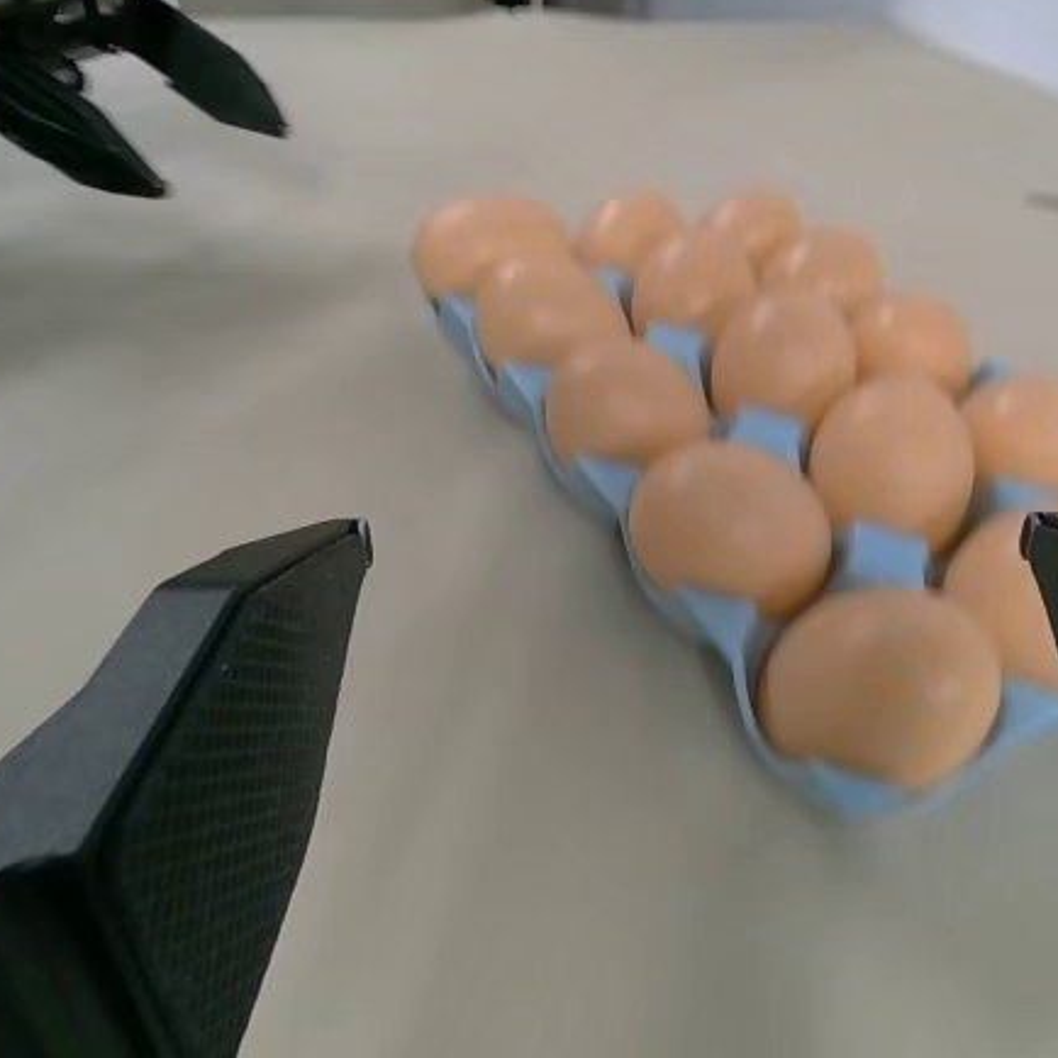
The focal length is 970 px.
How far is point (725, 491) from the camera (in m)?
0.211
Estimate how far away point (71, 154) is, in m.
0.287
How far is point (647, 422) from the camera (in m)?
0.235
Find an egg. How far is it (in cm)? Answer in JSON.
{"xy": [881, 681], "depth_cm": 17.8}
